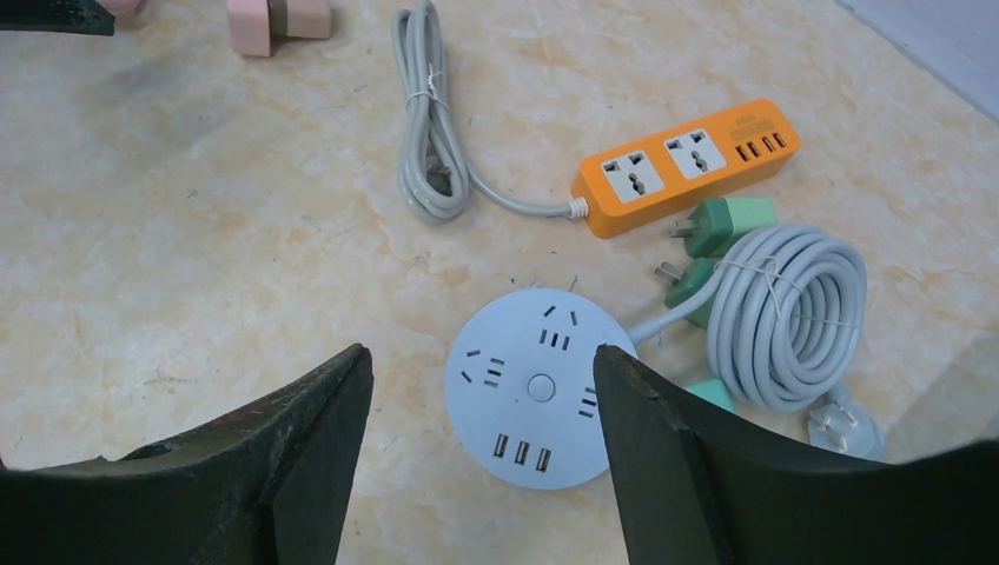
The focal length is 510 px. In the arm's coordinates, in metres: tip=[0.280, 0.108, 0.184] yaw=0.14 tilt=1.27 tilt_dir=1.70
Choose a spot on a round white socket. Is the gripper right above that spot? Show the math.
Round white socket: pixel (518, 381)
Going straight down, the gripper lands at: (475, 423)
Error right in the image: about 0.023 m
Error up in the image: about 0.021 m
Image right, in the arm's axes = (cos(yaw), sin(yaw)) = (cos(0.14), sin(0.14)) = (0.990, 0.140)
Image up, in the arm's axes = (-sin(yaw), cos(yaw)) = (-0.140, 0.990)
Move = error right * image right + error up * image up = 0.023 * (0.990, 0.140) + 0.021 * (-0.140, 0.990) = (0.020, 0.024) m
Goal = tip + move = (0.280, 0.108) + (0.020, 0.024) = (0.300, 0.132) m
Distance to move = sqrt(0.020^2 + 0.024^2) = 0.031 m
Lined up (within 0.02 m)? 0.031 >= 0.02, so no
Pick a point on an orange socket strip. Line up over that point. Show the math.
Orange socket strip: pixel (654, 177)
Going straight down, the gripper lands at: (475, 423)
Error right in the image: about 0.116 m
Error up in the image: about 0.160 m
Image right, in the arm's axes = (cos(yaw), sin(yaw)) = (cos(0.14), sin(0.14)) = (0.990, 0.140)
Image up, in the arm's axes = (-sin(yaw), cos(yaw)) = (-0.140, 0.990)
Move = error right * image right + error up * image up = 0.116 * (0.990, 0.140) + 0.160 * (-0.140, 0.990) = (0.092, 0.175) m
Goal = tip + move = (0.280, 0.108) + (0.092, 0.175) = (0.372, 0.283) m
Distance to move = sqrt(0.092^2 + 0.175^2) = 0.198 m
Lined up already (within 0.02 m)? 0.198 >= 0.02, so no
